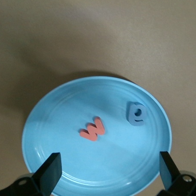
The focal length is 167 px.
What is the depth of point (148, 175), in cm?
25.1
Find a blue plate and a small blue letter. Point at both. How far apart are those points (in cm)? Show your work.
Blue plate: pixel (60, 109), depth ~ 21.7 cm
Small blue letter: pixel (135, 114), depth ~ 23.1 cm
Gap in the image plane ~ 10.0 cm
Depth gap = 23.1 - 21.7 = 1.4 cm
Distance = sqrt(gap in the image plane**2 + depth gap**2) = sqrt(10.0**2 + 1.4**2) = 10.1 cm
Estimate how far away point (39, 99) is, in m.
0.217
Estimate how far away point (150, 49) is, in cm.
21.6
